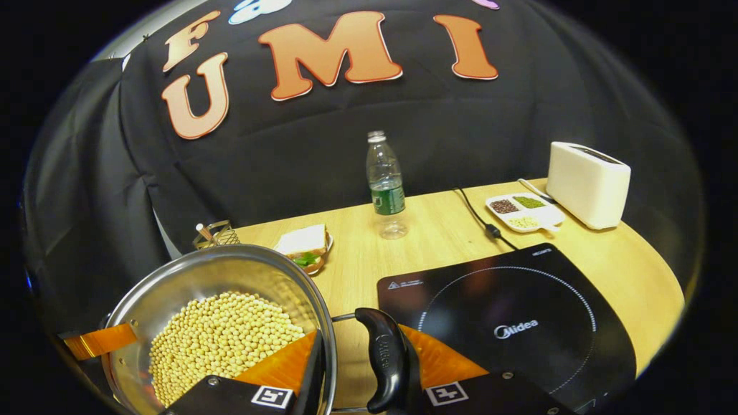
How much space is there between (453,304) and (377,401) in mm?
168

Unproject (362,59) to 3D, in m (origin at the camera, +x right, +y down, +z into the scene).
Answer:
(-0.008, -0.461, 0.495)

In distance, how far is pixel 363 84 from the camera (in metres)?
0.53

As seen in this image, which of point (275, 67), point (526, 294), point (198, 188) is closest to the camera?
point (526, 294)

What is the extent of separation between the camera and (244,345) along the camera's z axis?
0.15 m

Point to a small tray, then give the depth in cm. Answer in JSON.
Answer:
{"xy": [525, 211], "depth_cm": 41.2}

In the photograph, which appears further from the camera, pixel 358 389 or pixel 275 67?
pixel 275 67

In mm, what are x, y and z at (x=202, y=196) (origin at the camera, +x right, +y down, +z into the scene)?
(-579, -64, 650)

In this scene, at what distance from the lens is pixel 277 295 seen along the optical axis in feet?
0.62

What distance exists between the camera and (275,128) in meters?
0.58

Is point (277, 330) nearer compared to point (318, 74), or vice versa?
point (277, 330)

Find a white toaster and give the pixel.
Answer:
[587,184]

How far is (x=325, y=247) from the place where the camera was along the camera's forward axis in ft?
1.32

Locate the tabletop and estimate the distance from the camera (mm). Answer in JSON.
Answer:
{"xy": [440, 231], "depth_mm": 443}

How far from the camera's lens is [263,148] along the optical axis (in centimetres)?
60.1

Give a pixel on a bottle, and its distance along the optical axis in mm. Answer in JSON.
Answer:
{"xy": [386, 184], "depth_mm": 405}

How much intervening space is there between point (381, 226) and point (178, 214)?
2.599 feet

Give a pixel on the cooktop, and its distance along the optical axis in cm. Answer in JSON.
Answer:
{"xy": [512, 324], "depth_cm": 16.4}

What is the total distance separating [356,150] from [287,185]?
0.768 ft

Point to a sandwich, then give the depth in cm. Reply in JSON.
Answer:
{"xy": [304, 245], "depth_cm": 40.2}

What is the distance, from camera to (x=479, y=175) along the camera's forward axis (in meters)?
0.66

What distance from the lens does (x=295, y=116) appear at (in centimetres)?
56.6
